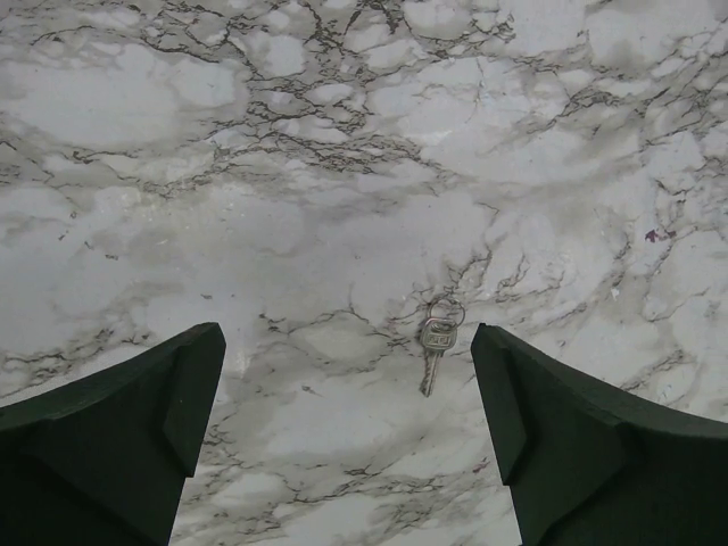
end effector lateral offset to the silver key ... 2.1 inches right
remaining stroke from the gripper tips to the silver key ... 2.9 inches
